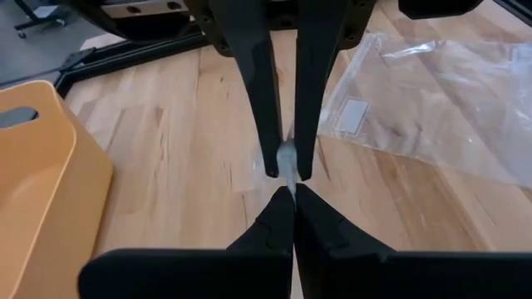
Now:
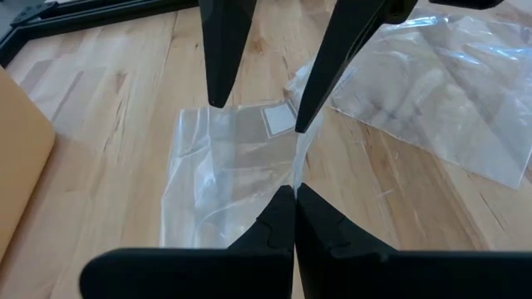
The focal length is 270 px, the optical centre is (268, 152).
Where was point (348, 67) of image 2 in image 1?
[356, 92]
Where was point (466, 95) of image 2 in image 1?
[460, 111]
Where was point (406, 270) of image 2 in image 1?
on the gripper
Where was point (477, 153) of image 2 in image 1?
[471, 161]
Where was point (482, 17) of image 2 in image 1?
[469, 39]
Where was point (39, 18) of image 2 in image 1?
[82, 63]
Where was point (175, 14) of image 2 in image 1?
[199, 52]
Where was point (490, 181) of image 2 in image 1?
[483, 185]
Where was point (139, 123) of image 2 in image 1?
[181, 152]
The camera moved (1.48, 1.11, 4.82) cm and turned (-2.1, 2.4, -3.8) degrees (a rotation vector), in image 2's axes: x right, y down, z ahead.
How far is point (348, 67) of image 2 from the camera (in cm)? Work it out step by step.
Match in image 1: (356, 92)
Lens distortion: small
Without the rotation = (356, 92) rotated by (2.1, -2.4, 3.8) degrees = (348, 88)
Shift in y = 88 - 67 = 21 px
Pixels from centre = 88 - 152 = -64 px
Depth = (focal length * move down - pixels from centre * move ahead) / shift = (270 * 1.11 - (-64) * 4.82) / 21 = (299.7 - (-308.48)) / 21 = 608.18 / 21 = 29.0 cm
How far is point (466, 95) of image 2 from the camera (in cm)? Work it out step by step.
Match in image 1: (460, 111)
Lens distortion: small
Without the rotation = (460, 111) rotated by (2.1, -2.4, 3.8) degrees = (447, 114)
Shift in x = 447 - 466 = -19 px
Pixels from centre = 447 - 268 = 179 px
Depth = (focal length * move right - pixels from centre * move ahead) / shift = (270 * 1.48 - 179 * 4.82) / (-19) = (399.6 - 862.78) / (-19) = -463.18 / (-19) = 24.4 cm
